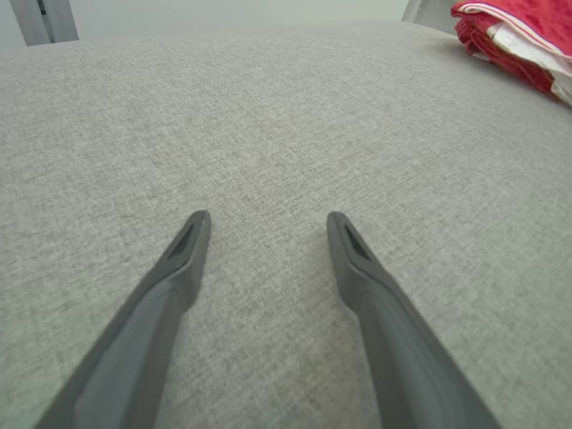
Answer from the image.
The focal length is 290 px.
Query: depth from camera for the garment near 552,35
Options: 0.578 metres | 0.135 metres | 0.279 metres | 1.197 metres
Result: 0.279 metres
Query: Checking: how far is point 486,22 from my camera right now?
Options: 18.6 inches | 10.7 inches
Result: 10.7 inches
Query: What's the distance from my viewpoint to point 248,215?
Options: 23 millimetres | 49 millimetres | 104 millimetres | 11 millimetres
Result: 104 millimetres
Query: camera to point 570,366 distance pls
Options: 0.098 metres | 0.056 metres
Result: 0.098 metres
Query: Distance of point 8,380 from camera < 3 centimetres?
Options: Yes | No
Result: No
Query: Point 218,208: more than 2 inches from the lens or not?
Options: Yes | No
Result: Yes
